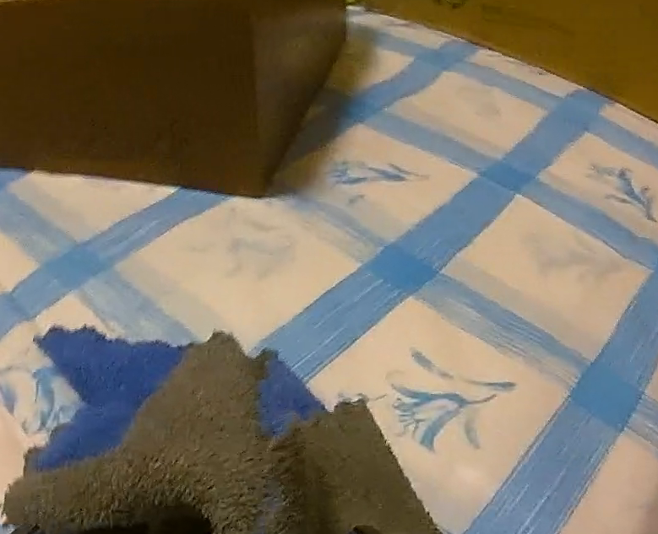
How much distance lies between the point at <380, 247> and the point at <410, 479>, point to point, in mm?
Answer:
129 mm
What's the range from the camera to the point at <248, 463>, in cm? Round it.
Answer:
14 cm
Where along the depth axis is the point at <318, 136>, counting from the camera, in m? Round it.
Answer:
0.39 m
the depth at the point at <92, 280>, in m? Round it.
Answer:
0.29 m
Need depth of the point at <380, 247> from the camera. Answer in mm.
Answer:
318 mm
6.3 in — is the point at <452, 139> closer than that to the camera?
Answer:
no
